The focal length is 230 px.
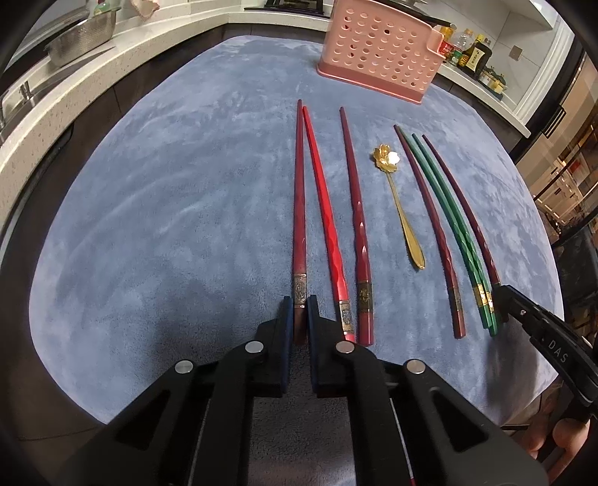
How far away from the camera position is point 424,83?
10.51 inches

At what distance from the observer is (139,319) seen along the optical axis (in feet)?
0.35

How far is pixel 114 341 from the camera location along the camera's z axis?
0.10 m

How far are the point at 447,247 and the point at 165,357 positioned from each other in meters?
0.21

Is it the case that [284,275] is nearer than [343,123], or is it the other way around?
[284,275]

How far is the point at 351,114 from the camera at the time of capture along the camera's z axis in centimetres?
23.0

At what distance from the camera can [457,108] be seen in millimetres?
364

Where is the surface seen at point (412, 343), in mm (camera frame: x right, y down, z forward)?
(73, 65, 126)

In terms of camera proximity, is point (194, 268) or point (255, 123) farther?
point (255, 123)

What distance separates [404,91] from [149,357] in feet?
1.45

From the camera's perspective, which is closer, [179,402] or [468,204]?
[179,402]

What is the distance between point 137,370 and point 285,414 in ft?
0.29

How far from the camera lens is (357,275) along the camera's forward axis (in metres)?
0.14

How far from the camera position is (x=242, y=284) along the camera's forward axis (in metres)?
0.13

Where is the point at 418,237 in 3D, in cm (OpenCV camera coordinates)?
(9.3, -0.4, 16.4)

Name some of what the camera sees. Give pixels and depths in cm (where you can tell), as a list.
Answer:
- gold spoon [402, 209]: 17.4 cm
- table [149, 209]: 13.8 cm
- bright red stick [326, 208]: 15.8 cm
- pink holder [378, 49]

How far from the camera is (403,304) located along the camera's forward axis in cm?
13.7

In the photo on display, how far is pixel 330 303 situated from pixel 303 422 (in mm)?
73
